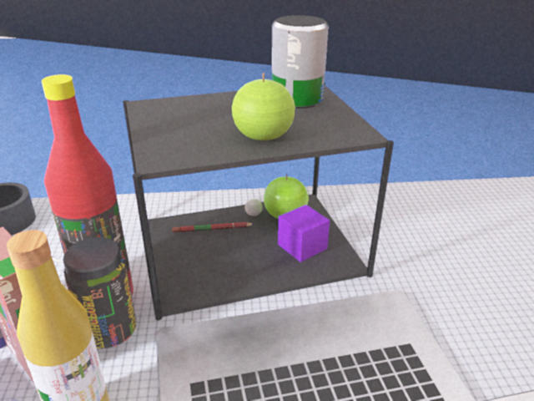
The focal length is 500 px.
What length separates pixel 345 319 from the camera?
24.70 inches

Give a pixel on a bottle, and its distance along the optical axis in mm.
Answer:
(78, 175), 550 mm

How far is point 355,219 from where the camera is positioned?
837 millimetres

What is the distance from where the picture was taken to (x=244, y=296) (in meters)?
0.668

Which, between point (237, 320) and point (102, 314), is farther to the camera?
point (237, 320)

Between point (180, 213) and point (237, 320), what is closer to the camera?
point (237, 320)

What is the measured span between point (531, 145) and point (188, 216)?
263.0 cm

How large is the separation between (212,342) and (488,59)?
3584mm

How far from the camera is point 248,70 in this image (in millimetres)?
3963

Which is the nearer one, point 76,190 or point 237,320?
point 76,190

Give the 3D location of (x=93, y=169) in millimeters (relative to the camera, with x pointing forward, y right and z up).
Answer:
(559, -195, 35)

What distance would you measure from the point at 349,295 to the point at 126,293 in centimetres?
29.6

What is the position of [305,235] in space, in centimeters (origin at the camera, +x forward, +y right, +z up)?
(70.8, 5.5, -4.9)

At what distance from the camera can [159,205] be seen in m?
0.870

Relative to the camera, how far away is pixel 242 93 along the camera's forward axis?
571 millimetres

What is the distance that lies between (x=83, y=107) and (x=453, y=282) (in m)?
3.070

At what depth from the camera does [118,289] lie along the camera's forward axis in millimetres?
563

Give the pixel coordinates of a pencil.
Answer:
(211, 226)

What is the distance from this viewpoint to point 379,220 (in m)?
0.659
